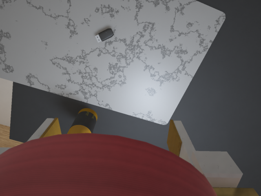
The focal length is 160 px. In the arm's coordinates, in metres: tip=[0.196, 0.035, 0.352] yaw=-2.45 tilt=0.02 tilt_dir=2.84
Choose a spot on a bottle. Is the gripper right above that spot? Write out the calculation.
Bottle: pixel (84, 122)
Spot straight below the gripper: (125, 52)
Error right in the image: about -0.092 m
Error up in the image: about -0.149 m
Image right, in the arm's axes = (cos(yaw), sin(yaw)) = (cos(-2.45), sin(-2.45)) = (-0.770, -0.638)
Image up, in the arm's axes = (-sin(yaw), cos(yaw)) = (0.638, -0.770)
Move = error right * image right + error up * image up = -0.092 * (-0.770, -0.638) + (-0.149) * (0.638, -0.770) = (-0.024, 0.173) m
New position = tip + move = (0.196, 0.035) + (-0.024, 0.173) = (0.172, 0.208) m
Length of the move = sqrt((-0.024)^2 + 0.173^2) = 0.175 m
Lined up (within 0.02 m)? 0.175 >= 0.02, so no
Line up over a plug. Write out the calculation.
Plug: pixel (104, 35)
Spot straight below the gripper: (125, 52)
Error right in the image: about -0.043 m
Error up in the image: about 0.034 m
Image right, in the arm's axes = (cos(yaw), sin(yaw)) = (cos(-2.45), sin(-2.45)) = (-0.770, -0.638)
Image up, in the arm's axes = (-sin(yaw), cos(yaw)) = (0.638, -0.770)
Move = error right * image right + error up * image up = -0.043 * (-0.770, -0.638) + 0.034 * (0.638, -0.770) = (0.055, 0.001) m
New position = tip + move = (0.196, 0.035) + (0.055, 0.001) = (0.251, 0.036) m
Length of the move = sqrt(0.055^2 + 0.001^2) = 0.055 m
Lined up before moving (within 0.02 m)? 0.055 >= 0.02, so no
